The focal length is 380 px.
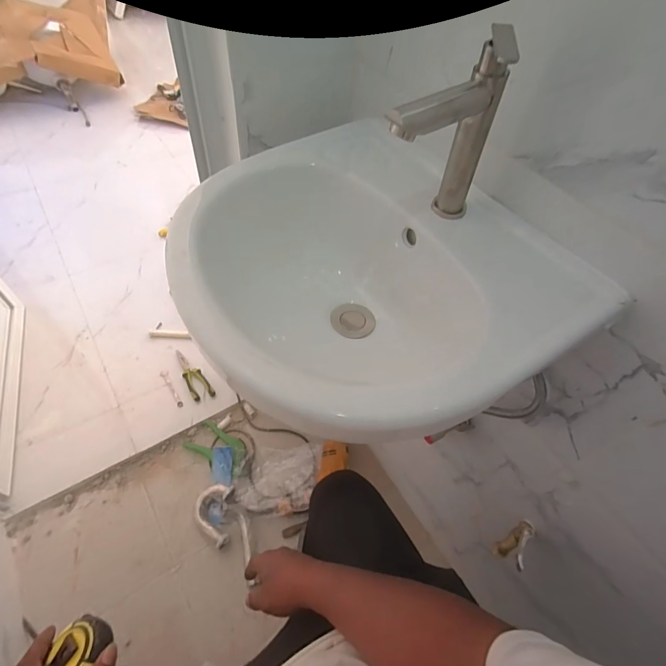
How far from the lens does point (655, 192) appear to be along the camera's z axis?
0.33 metres

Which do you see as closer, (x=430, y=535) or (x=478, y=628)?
(x=478, y=628)

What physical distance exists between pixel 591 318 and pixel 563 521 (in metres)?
0.38

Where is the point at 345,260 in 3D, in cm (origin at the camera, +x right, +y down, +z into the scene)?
(1.6, -9.7, 51.1)

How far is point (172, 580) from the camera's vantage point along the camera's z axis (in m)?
0.92

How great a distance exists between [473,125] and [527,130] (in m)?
0.08

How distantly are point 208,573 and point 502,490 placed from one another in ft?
2.37

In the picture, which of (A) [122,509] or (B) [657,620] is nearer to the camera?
(B) [657,620]

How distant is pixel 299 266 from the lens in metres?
0.51

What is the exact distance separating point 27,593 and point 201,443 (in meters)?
0.49

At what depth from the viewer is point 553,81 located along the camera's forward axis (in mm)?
371

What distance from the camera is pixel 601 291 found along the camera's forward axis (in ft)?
1.22

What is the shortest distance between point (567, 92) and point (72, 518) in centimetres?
128.3

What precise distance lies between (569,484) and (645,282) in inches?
12.26

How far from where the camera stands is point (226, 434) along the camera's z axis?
3.658ft

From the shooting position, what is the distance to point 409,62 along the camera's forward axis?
1.622ft

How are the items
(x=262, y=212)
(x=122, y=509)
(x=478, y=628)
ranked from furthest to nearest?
(x=122, y=509), (x=262, y=212), (x=478, y=628)

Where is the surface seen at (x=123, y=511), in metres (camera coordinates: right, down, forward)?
(-0.544, 0.463, 0.994)

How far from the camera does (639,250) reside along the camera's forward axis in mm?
351

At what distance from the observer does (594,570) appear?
556mm

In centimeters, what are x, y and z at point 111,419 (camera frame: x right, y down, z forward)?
(-64.0, 25.1, 110.7)

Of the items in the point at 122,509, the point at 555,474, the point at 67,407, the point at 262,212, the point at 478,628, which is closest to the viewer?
the point at 478,628

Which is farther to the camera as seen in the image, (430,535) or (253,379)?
(430,535)
